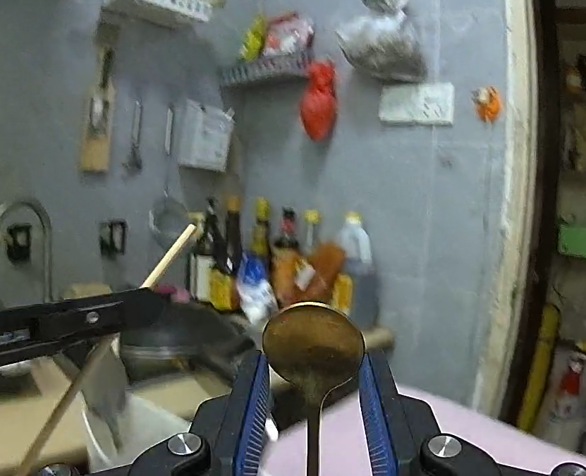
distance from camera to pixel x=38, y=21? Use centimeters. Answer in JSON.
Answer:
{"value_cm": 73.7}
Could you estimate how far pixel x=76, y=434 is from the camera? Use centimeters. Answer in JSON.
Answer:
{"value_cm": 42.0}
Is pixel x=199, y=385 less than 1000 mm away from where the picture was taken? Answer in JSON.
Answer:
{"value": true}
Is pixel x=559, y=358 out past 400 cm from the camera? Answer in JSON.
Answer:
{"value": false}
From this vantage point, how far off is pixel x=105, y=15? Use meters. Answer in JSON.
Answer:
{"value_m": 0.855}
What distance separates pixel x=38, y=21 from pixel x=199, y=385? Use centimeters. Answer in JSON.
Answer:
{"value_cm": 81.5}
